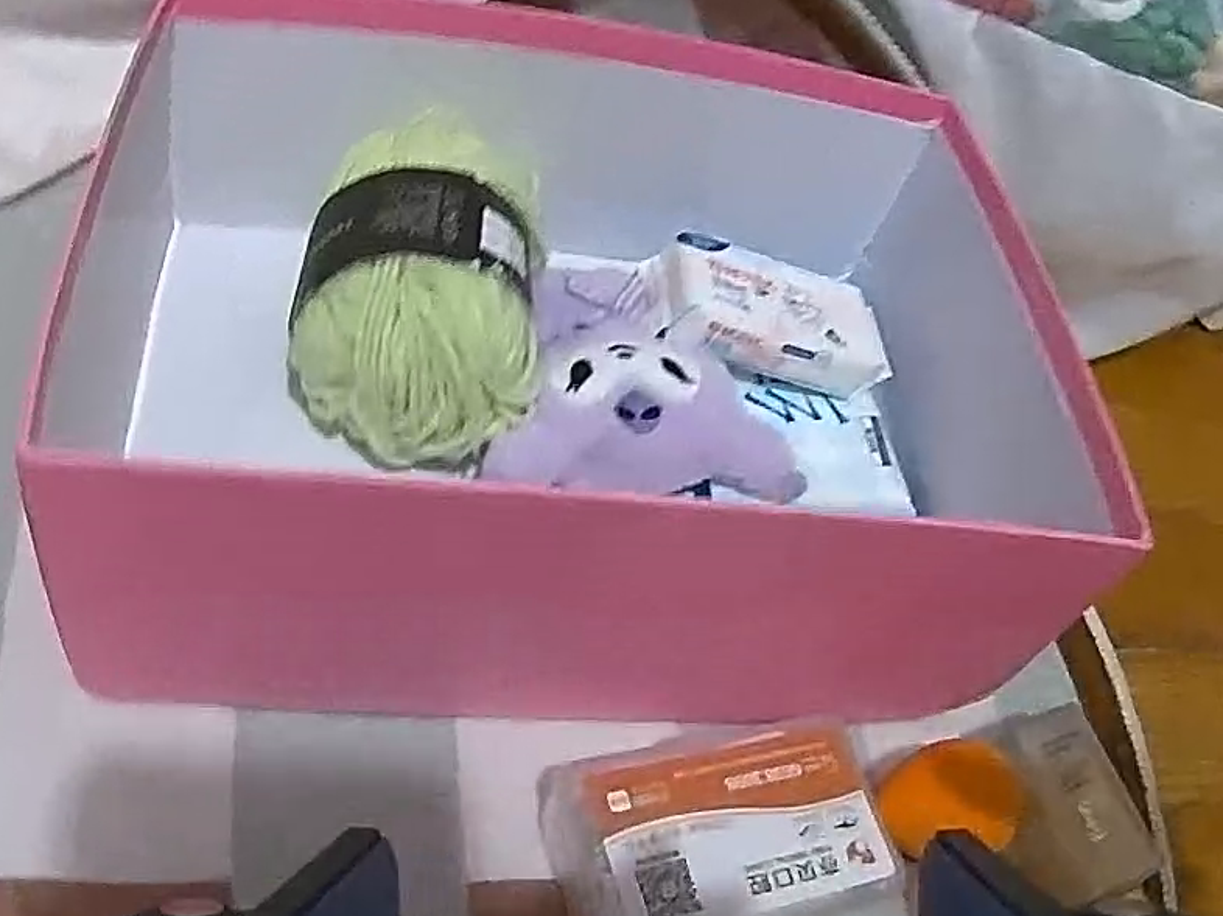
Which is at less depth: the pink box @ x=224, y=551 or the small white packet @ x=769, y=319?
The pink box is nearer.
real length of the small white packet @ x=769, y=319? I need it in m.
0.090 m, roughly.
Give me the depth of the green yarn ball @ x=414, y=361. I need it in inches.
Looks like 12.9 in.
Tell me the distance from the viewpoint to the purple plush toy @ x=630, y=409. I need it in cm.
36.1 cm from the camera.
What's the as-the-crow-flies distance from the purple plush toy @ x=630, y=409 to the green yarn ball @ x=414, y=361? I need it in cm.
~7.2 cm
